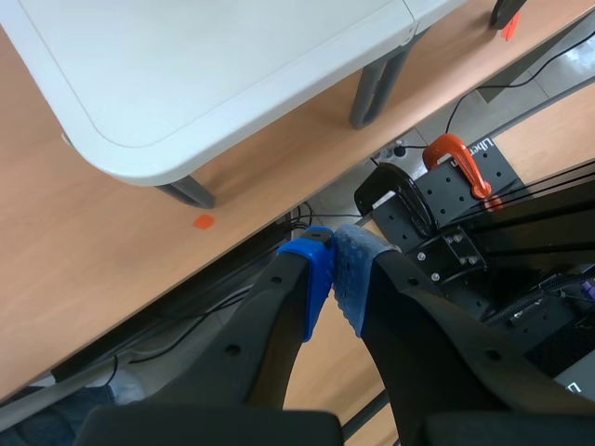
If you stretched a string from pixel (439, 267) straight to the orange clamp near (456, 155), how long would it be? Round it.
14 cm
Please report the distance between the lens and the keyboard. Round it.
I don't see the keyboard anywhere in the frame.
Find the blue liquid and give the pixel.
I can't see the blue liquid here.
